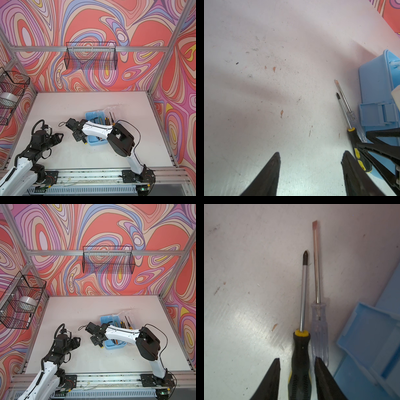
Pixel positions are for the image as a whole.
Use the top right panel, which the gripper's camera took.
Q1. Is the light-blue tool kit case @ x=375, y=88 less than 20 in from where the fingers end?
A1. Yes.

